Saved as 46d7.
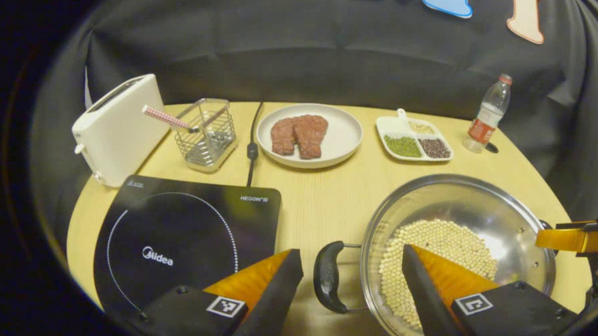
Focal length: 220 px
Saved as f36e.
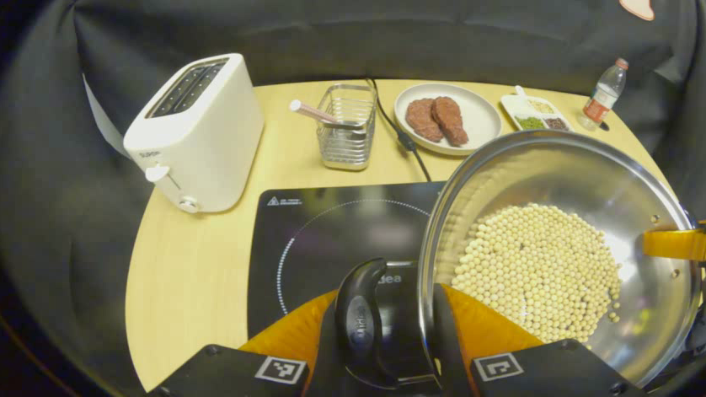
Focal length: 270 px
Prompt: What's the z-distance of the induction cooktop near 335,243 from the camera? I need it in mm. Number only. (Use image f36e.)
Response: 297

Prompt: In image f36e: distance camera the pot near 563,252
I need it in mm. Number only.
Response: 193

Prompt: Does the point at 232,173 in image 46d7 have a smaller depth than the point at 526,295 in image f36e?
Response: No

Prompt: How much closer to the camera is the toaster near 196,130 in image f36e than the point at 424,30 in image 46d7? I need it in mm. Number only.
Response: 98

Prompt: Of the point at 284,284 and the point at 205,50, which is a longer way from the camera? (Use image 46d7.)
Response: point at 205,50

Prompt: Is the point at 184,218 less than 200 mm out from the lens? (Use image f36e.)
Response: No

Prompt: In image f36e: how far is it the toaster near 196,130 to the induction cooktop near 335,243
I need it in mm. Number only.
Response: 204

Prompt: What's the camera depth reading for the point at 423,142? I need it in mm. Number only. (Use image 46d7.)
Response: 411

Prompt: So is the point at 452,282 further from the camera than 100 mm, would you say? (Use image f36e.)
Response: Yes

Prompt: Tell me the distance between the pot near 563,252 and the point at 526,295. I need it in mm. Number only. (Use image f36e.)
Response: 68

